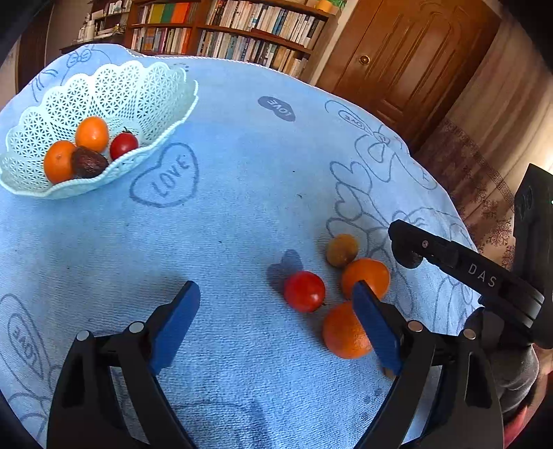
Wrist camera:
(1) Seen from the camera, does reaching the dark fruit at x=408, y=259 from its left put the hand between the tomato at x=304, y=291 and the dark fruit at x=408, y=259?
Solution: yes
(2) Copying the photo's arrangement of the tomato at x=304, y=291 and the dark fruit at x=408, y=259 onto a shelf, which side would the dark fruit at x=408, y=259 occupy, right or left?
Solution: right
